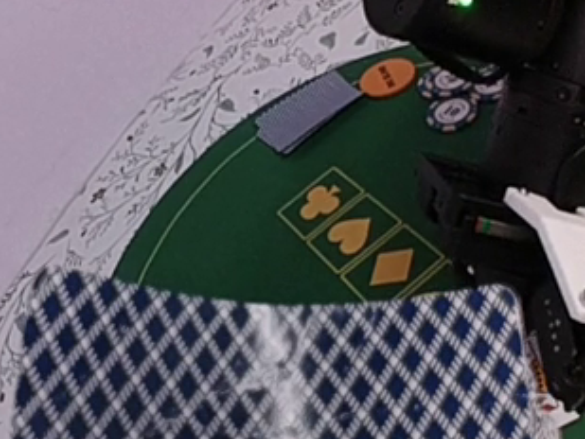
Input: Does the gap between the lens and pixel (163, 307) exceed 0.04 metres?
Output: yes
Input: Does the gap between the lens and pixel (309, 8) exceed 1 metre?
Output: no
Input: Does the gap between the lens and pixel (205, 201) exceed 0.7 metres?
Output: no
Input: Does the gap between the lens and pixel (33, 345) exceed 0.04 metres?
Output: yes
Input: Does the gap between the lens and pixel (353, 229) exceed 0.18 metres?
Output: yes
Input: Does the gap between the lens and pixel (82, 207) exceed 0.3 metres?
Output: yes
